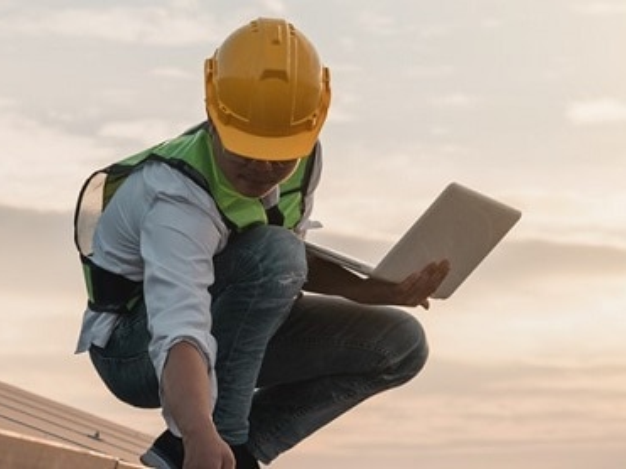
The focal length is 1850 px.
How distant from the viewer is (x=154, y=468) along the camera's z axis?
191 inches

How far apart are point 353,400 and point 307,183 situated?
2.35ft

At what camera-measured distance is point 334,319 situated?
17.1 ft

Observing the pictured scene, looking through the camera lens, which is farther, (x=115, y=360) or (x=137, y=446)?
(x=137, y=446)

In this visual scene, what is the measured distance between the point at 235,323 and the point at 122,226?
376mm

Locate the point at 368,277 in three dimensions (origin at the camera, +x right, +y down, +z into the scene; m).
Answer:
(0.15, 0.12, 5.09)

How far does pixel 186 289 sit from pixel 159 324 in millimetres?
124

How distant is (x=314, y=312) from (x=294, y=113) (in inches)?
31.1

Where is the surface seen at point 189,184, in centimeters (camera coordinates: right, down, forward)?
(-30, -12, 452)

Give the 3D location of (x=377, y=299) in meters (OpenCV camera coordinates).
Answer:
(0.18, 0.18, 5.14)

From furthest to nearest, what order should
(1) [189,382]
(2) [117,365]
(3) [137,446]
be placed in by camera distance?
(3) [137,446]
(2) [117,365]
(1) [189,382]

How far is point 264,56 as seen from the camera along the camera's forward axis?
15.2ft

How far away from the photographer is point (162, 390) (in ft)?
13.6

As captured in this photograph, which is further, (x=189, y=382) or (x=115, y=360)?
(x=115, y=360)

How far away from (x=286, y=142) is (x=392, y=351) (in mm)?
900

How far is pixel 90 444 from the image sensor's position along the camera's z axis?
7830 mm

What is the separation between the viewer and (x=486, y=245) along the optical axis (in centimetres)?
505

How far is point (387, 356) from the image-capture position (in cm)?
525

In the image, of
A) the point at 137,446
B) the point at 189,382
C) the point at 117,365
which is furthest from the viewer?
the point at 137,446

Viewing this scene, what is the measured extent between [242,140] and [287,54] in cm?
26

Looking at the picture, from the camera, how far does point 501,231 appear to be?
5.09 metres

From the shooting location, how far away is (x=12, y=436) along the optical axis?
4.40 meters
